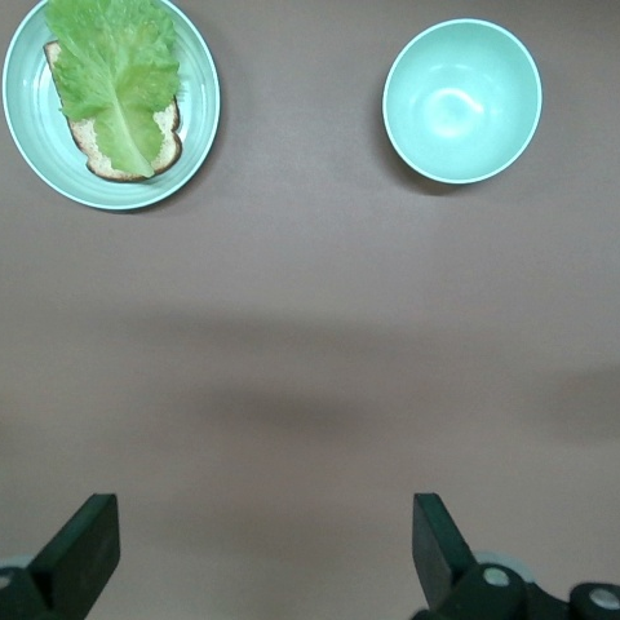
Give me the fingertip distance to the green bowl at pixel [463, 93]. Report lengths in millimeters. Leave out the unit.
433

